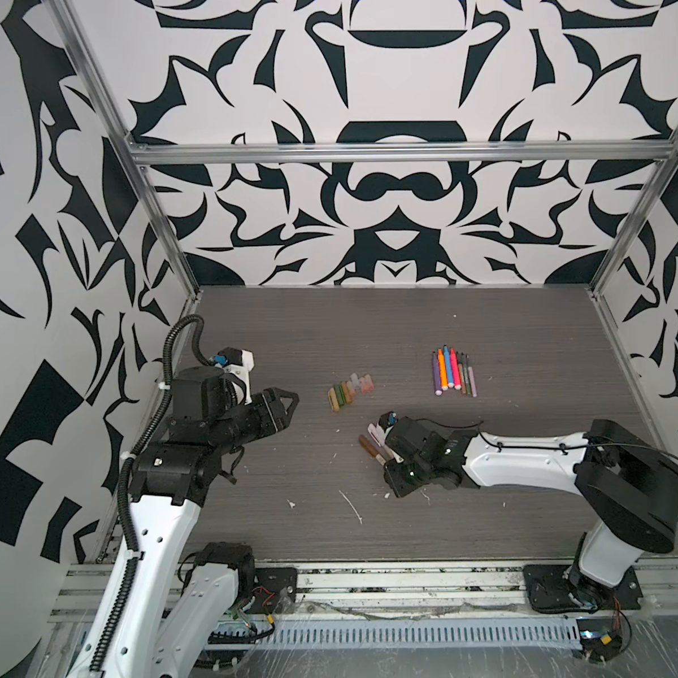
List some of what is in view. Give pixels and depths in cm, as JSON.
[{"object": "pink highlighter pen", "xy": [456, 384], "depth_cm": 101.8}, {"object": "green pen", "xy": [465, 360], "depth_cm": 105.9}, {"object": "blue highlighter pen", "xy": [450, 383], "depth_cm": 101.9}, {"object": "orange highlighter pen", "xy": [442, 381], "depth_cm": 102.1}, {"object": "aluminium front rail", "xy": [321, 590], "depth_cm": 76.4}, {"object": "green circuit board", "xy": [600, 637], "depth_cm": 71.5}]
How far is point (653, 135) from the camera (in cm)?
93.8
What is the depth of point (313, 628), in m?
0.717
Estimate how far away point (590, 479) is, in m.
0.459
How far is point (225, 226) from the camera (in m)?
1.114
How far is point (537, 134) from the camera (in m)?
0.943
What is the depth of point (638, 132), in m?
0.931
